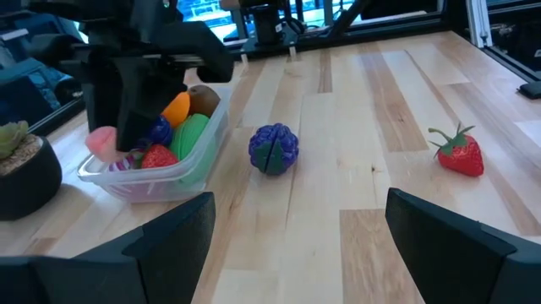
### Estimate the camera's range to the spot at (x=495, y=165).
approximately 23.6 centimeters

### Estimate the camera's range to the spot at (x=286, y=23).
approximately 60.5 centimeters

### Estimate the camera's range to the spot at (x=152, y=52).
approximately 21.6 centimeters

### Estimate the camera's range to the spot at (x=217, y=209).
approximately 25.7 centimeters

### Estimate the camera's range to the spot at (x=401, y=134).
approximately 29.5 centimeters

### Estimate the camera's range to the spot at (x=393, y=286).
approximately 17.3 centimeters

